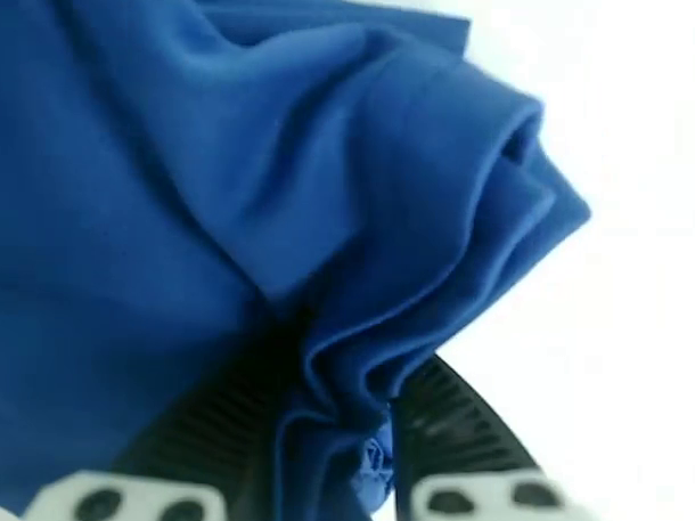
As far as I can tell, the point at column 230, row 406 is 9.7 cm from the camera.
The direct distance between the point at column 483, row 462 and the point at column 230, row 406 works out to 4.7 cm.
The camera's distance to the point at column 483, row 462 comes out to 8.4 cm.
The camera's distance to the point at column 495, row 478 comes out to 7.7 cm.
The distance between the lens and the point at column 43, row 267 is 11.2 cm.
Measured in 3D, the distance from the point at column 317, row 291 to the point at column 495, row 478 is 5.2 cm.
